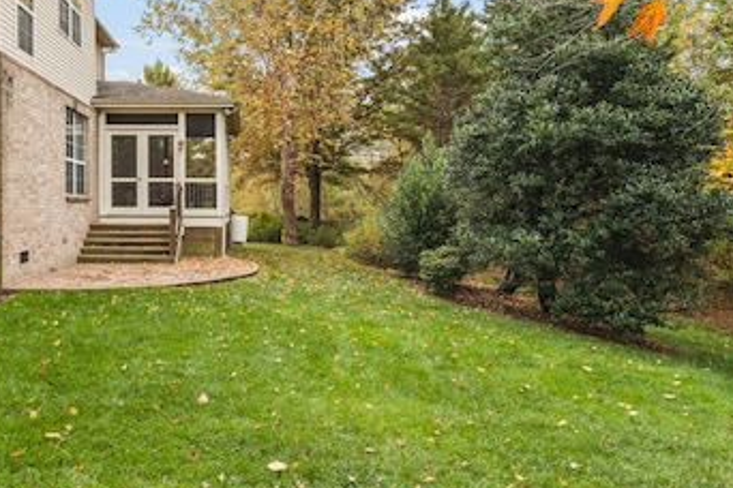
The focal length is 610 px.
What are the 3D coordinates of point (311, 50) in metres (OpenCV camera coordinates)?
(-1.78, -6.04, 18.73)

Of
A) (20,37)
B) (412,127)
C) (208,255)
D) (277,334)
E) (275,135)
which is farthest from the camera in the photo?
(412,127)

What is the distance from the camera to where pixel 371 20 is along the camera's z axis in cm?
2005

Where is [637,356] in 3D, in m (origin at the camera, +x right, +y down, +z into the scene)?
(3.47, 1.47, 9.05)

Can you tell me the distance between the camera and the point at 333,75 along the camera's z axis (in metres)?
19.0

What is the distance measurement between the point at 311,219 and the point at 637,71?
15800 mm

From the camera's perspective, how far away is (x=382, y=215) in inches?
605

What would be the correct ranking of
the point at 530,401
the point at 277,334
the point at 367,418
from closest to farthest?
the point at 367,418 → the point at 530,401 → the point at 277,334

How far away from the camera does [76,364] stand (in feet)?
17.2

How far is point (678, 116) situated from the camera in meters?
9.91

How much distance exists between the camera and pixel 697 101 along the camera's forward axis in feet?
32.9

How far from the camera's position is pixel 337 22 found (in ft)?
61.0

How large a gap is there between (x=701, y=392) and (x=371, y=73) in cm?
1849

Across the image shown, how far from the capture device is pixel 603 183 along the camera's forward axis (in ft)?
34.2

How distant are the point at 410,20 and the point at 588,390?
1943 centimetres

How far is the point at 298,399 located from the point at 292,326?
2.42m

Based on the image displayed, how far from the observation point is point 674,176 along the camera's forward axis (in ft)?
32.7

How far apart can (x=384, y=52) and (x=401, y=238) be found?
11.1m

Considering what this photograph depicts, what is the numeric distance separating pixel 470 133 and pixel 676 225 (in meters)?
3.33

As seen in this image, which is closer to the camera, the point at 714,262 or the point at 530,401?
the point at 530,401

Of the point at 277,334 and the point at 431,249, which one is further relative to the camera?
the point at 431,249

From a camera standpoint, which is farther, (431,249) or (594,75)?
(431,249)

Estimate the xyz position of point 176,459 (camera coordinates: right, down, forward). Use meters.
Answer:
(-1.23, 1.39, 3.81)
